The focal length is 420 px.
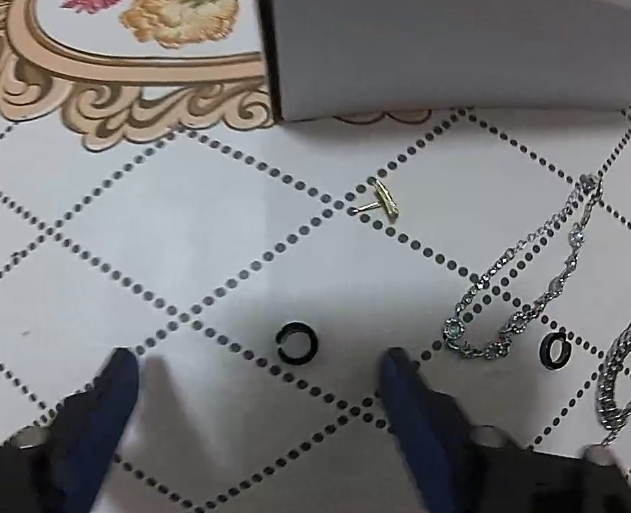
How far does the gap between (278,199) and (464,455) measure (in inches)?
3.81

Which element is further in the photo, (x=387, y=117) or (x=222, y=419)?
(x=387, y=117)

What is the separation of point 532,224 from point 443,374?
64mm

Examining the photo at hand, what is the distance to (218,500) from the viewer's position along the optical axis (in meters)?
0.12

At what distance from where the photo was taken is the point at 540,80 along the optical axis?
0.13 metres

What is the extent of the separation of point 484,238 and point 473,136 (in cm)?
3.9

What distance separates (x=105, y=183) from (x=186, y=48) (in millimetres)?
64

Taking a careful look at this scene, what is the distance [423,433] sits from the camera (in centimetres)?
8.9

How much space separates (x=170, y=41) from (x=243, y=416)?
0.480 ft

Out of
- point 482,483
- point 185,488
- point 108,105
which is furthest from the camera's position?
point 108,105

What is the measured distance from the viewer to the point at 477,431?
0.08 meters

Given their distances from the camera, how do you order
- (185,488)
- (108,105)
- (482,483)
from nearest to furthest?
(482,483) < (185,488) < (108,105)

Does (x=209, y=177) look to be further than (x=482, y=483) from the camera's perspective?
Yes

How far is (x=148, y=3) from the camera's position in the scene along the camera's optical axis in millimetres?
151

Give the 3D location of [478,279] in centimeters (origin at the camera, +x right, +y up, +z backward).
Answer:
(5.7, -0.8, -13.7)

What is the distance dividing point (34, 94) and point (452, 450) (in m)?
0.20

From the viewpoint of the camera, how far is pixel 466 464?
75 mm

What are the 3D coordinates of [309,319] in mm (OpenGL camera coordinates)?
(-2, -20, -132)

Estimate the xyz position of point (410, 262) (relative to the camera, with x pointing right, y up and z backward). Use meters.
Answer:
(0.032, -0.002, -0.137)

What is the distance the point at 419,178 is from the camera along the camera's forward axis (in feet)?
0.47

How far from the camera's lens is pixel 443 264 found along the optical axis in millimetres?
137

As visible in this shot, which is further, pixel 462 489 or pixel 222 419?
pixel 222 419

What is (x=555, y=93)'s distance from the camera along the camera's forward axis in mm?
139
